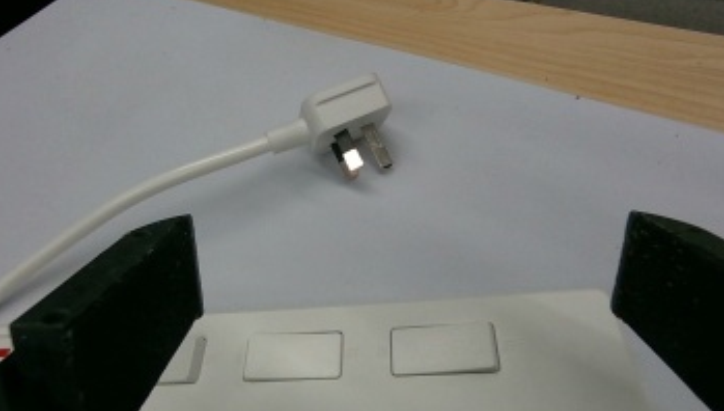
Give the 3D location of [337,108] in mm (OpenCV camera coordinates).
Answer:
(-10, -39, 182)

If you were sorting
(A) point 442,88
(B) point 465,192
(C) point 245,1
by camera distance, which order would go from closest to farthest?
(B) point 465,192 → (A) point 442,88 → (C) point 245,1

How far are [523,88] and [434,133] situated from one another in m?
0.05

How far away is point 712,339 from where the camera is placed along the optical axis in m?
0.07

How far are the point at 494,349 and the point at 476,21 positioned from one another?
0.755 ft

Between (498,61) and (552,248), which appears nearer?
(552,248)

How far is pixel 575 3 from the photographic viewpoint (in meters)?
1.21

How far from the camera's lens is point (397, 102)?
0.23 meters

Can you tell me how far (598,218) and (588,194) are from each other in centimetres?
1.2

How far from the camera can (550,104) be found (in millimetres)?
207

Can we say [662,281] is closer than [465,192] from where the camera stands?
Yes

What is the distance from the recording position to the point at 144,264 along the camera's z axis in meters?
0.07

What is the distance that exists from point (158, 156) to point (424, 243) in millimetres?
149

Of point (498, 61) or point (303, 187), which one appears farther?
point (498, 61)

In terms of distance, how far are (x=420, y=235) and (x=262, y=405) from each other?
0.09 m

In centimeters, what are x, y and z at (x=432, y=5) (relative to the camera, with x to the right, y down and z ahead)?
(4.9, -13.8, 30.8)

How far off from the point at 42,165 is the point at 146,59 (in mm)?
93

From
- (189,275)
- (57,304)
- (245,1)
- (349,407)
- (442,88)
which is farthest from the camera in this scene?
(245,1)

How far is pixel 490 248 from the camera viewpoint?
0.17 metres

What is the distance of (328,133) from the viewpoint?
186 mm

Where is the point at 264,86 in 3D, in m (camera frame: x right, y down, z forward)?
(-0.055, -0.067, 0.254)

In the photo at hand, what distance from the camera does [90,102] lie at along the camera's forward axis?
0.909 feet

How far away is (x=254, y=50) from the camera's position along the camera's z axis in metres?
0.28
